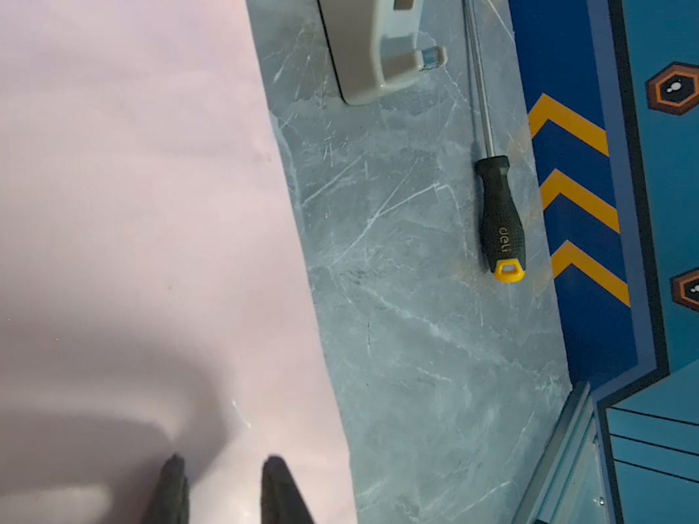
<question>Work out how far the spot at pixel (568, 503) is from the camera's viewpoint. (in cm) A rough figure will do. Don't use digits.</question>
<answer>fifty-nine centimetres</answer>
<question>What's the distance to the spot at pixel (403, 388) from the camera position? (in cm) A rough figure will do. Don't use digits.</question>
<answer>thirty-two centimetres</answer>
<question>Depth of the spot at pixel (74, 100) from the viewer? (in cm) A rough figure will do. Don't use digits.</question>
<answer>seven centimetres</answer>
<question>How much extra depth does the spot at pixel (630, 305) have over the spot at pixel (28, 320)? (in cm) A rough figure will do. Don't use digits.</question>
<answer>fifty-six centimetres</answer>
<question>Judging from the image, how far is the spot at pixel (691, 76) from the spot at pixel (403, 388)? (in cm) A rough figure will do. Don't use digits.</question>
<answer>forty-two centimetres</answer>
